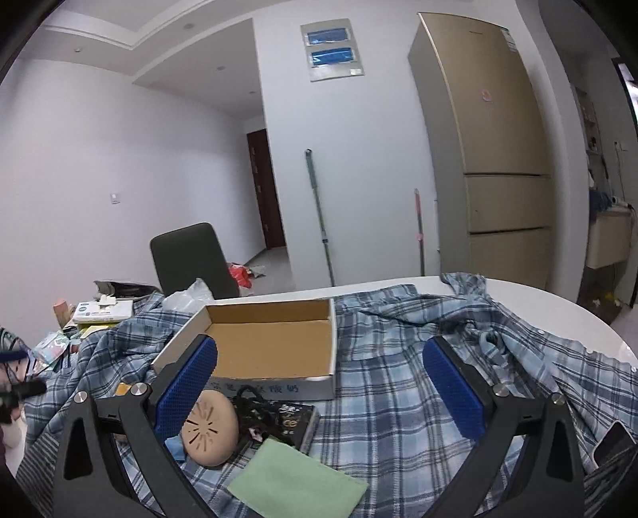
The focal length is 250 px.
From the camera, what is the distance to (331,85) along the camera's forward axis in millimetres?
1182

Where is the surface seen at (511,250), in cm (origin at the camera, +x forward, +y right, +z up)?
(85.0, 87.3, 7.1)

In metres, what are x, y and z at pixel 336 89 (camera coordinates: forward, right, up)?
(1.189, 0.111, 1.057)

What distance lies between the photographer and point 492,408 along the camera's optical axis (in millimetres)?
53

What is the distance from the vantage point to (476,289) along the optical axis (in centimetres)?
38.6

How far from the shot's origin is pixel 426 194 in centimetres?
131.0

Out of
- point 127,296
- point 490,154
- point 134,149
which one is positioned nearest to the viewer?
point 127,296

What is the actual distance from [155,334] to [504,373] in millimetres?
525

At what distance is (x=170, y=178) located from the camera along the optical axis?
6.703ft

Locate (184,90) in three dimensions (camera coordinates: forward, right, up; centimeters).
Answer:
(193.9, -151.6, 199.7)

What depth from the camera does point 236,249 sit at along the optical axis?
3373 mm

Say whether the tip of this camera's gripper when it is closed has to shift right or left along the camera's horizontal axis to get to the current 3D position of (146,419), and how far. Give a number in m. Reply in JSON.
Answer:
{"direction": "left", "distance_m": 0.050}

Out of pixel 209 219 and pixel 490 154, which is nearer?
pixel 490 154

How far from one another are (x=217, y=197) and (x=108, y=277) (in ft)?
6.368

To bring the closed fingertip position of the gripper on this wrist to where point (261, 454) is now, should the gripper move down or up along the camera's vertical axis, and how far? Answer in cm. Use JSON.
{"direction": "down", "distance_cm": 12.3}

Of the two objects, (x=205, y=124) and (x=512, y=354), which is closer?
(x=512, y=354)

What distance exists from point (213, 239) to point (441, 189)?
1225 millimetres

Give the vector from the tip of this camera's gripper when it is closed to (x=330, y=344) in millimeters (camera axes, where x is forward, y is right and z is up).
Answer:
(214, 17, -78)

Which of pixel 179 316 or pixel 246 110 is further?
pixel 246 110

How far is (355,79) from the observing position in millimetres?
1147

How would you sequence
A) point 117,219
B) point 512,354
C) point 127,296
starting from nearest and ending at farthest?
point 512,354
point 127,296
point 117,219

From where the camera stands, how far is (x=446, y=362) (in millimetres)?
82

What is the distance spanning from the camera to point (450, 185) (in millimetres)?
1016

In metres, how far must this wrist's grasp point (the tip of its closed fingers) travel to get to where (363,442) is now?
0.144

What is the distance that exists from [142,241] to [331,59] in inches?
78.06

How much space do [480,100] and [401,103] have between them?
582 mm

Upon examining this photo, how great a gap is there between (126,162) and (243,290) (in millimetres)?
1833
